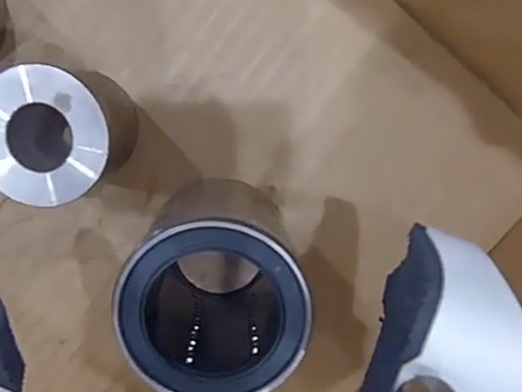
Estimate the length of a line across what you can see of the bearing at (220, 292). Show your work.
Actual size ≈ 4.8 cm
Edge pixels: (117, 333), (297, 262)
Size in the image = √((297 − 117)² + (333 − 262)²) = 193 px
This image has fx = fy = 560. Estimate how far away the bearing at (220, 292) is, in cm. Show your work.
Distance from the camera = focal length × actual size ÷ size in the image = 560 × 4.8 ÷ 193 = 13.9 cm
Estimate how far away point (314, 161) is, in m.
0.195
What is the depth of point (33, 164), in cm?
15.3
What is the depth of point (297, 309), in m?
0.137
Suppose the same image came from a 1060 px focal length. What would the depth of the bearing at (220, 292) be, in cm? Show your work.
Distance from the camera = focal length × actual size ÷ size in the image = 1060 × 4.8 ÷ 193 = 26.4 cm
